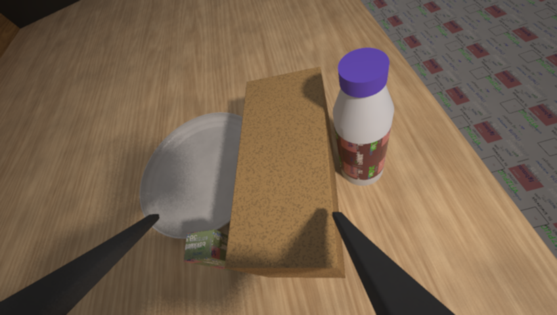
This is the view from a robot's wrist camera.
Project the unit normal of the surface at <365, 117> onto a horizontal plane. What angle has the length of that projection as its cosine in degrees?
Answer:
18
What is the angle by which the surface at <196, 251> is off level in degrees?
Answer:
0
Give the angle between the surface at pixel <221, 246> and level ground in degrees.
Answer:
90
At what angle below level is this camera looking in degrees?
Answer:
57
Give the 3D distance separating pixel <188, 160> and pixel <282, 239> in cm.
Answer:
22.6
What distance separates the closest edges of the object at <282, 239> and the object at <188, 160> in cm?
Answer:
0.5
